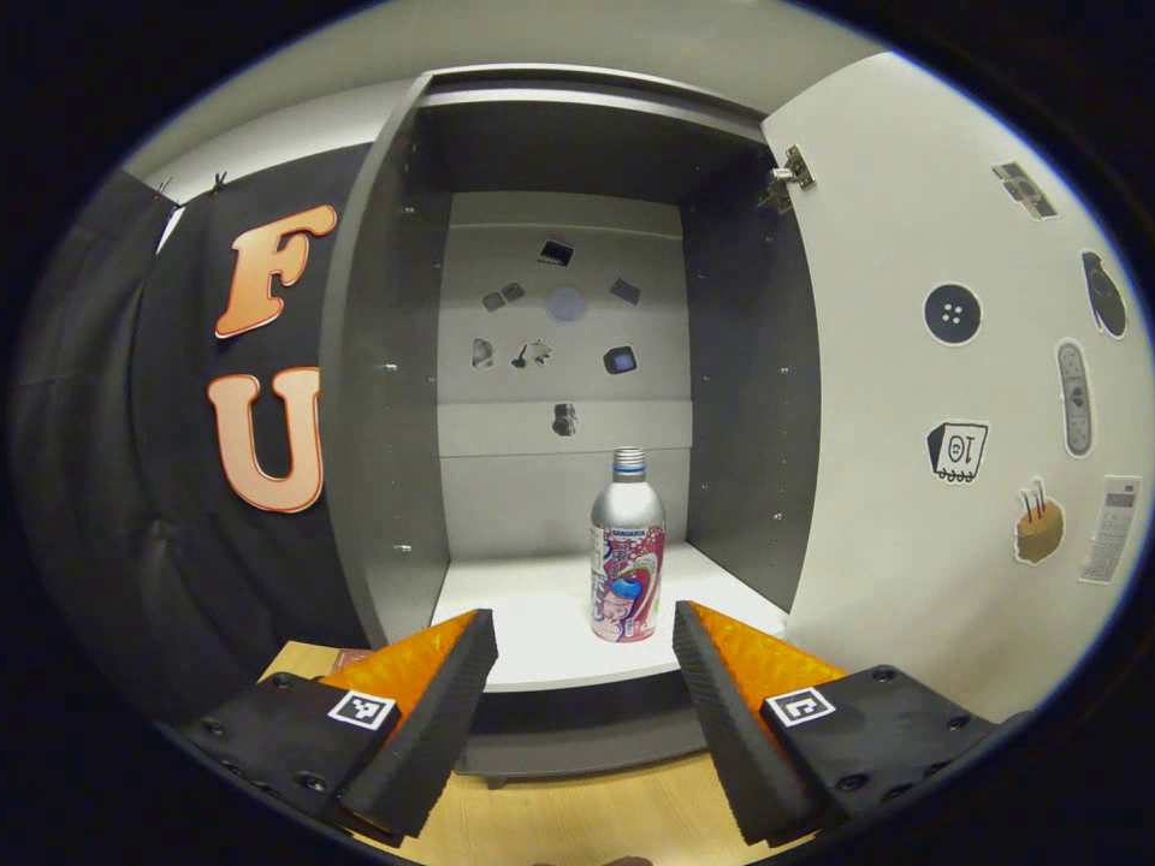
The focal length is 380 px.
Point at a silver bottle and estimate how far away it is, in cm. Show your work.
Pixel: (627, 553)
Edge pixels: (592, 545), (664, 545)
Size in pixels = 664 - 592 = 72 px
True size ~ 6.1 cm
Distance = focal length * true size / size in pixels = 380 * 6.1 / 72 = 32.2 cm
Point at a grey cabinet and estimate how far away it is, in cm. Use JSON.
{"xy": [380, 481], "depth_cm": 26.6}
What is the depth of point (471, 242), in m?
0.48
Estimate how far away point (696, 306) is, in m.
0.53
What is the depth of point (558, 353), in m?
0.53
